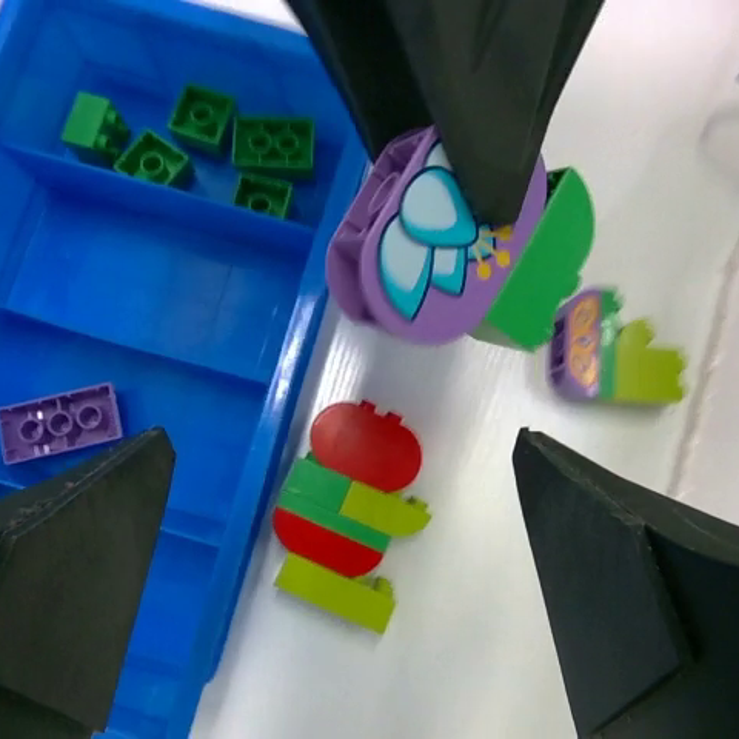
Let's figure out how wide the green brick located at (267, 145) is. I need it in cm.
4.7 cm or so.
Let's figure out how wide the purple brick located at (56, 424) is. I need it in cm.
3.2 cm or so.
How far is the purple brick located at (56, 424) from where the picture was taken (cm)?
It's about 33.0 cm away.
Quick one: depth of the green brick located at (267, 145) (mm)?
About 359 mm from the camera.
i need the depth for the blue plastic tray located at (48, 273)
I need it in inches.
I'd estimate 14.2 in.
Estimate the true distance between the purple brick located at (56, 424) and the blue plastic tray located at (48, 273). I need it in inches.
It's about 3.7 in.
